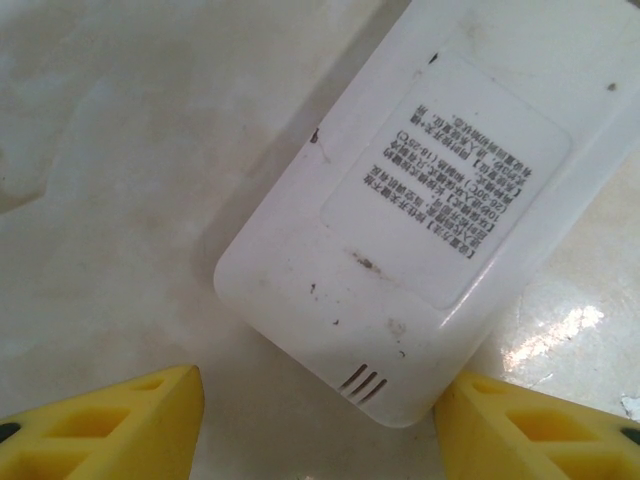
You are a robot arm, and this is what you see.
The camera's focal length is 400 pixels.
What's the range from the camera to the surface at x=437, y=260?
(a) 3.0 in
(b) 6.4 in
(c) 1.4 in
a
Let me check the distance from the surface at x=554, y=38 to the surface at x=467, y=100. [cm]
2.0 cm
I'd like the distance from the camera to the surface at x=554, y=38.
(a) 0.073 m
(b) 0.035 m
a
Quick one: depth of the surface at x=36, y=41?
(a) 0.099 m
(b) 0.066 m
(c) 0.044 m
a
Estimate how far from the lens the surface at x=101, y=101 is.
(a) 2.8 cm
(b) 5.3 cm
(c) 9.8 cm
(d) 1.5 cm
c
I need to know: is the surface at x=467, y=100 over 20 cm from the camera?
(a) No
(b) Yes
a
